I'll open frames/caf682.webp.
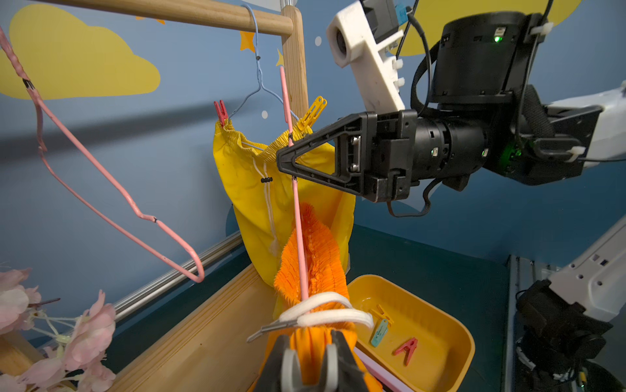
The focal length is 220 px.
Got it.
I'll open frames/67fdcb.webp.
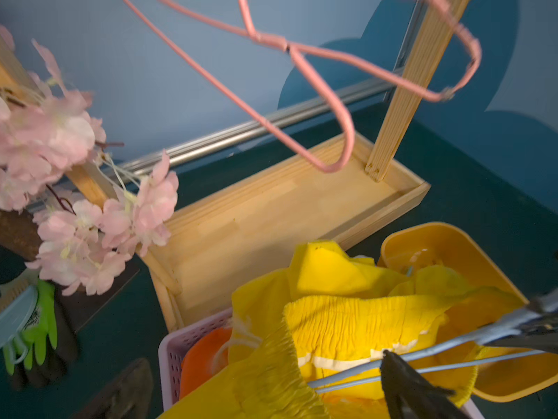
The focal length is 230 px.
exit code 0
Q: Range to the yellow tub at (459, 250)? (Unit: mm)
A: 442mm
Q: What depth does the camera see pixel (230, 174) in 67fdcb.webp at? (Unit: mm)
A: 597mm
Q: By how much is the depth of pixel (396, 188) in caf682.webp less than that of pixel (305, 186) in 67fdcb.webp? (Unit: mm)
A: 389mm
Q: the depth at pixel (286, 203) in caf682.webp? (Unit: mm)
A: 442mm
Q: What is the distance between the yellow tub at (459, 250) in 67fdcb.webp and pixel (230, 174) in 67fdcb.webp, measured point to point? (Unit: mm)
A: 498mm
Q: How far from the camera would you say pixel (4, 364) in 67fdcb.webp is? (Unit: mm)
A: 339mm
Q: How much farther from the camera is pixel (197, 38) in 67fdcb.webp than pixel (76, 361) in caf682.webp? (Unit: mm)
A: 291mm
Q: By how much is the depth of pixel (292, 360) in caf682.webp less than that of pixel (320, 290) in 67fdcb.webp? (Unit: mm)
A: 181mm
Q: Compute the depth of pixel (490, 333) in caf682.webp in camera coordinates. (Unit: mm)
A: 455mm
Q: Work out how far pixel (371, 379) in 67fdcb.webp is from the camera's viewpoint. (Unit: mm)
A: 212mm
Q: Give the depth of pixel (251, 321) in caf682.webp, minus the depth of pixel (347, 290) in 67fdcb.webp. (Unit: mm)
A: 239mm
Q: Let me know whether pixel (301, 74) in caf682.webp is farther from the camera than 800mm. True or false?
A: false
